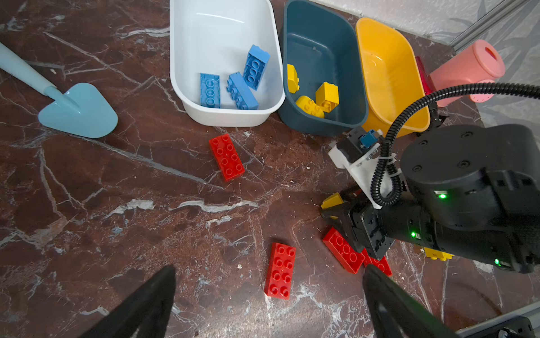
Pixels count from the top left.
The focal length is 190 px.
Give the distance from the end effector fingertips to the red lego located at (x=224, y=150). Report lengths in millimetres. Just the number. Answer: 217
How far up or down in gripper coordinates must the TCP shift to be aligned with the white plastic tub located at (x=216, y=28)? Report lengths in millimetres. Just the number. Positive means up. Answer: 148
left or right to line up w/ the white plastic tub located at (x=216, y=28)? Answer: left
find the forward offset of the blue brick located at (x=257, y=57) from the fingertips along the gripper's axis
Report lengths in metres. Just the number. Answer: 0.27
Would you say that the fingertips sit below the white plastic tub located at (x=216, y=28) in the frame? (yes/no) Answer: Yes
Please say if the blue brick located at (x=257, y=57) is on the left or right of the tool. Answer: left
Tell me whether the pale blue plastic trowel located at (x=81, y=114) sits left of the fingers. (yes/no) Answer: Yes
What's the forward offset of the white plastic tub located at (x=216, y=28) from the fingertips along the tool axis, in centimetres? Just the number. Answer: 38
